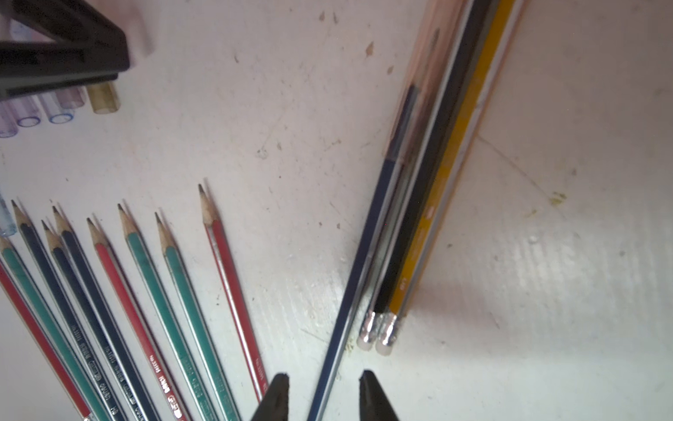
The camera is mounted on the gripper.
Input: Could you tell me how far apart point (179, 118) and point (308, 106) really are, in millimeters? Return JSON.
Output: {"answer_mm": 65}
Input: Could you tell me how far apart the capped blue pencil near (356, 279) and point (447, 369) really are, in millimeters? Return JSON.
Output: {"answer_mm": 51}
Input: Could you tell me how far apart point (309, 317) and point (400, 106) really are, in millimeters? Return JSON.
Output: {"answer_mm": 94}
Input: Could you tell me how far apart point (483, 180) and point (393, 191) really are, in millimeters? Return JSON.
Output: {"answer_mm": 30}
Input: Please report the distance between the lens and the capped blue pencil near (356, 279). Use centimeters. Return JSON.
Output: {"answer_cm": 11.9}
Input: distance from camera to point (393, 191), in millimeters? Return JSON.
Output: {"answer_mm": 108}
